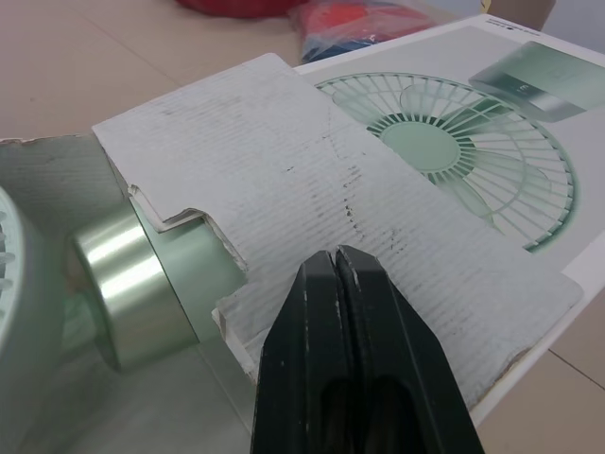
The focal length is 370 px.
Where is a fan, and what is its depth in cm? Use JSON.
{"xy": [475, 147], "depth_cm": 14.7}
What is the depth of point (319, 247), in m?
0.11
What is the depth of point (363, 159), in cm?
12.9
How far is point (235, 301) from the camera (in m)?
0.10
